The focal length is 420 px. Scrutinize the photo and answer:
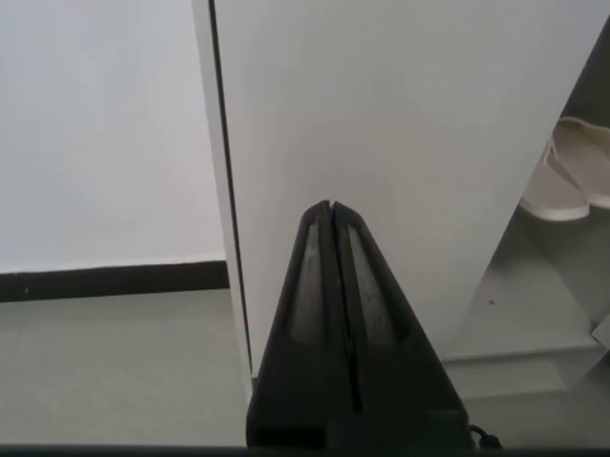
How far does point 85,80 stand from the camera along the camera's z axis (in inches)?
19.25

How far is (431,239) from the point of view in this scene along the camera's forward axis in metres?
0.349

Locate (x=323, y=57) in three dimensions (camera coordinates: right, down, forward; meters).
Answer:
(0.010, -0.097, 0.238)

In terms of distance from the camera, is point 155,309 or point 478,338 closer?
point 478,338

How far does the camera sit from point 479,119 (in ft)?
0.916

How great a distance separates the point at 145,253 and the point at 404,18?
1.848ft

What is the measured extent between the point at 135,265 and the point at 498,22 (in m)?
0.619

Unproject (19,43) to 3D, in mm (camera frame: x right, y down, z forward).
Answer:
(-315, -204, 457)

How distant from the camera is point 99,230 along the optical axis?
633 mm

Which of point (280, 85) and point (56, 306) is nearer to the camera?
point (280, 85)

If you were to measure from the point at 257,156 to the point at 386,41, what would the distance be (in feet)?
0.340

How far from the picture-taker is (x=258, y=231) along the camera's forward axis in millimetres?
317

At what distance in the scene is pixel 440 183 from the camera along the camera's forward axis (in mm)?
311

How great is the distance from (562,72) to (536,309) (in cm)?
41.4

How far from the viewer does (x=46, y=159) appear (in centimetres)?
54.9

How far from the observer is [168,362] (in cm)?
63.7

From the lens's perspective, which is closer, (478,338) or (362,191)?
(362,191)

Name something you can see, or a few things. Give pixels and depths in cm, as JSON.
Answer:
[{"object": "cream slippers", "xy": [585, 172], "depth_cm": 45.6}, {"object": "closed door", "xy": [402, 127], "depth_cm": 27.5}]
